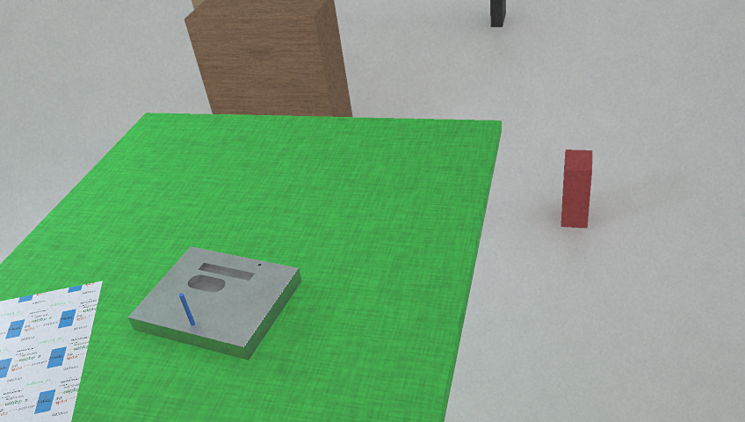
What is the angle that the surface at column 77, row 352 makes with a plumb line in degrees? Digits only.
90
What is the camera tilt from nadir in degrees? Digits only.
53
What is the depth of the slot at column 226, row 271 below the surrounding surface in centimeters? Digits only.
1
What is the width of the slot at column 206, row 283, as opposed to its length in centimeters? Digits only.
3
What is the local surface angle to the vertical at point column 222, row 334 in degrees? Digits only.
90
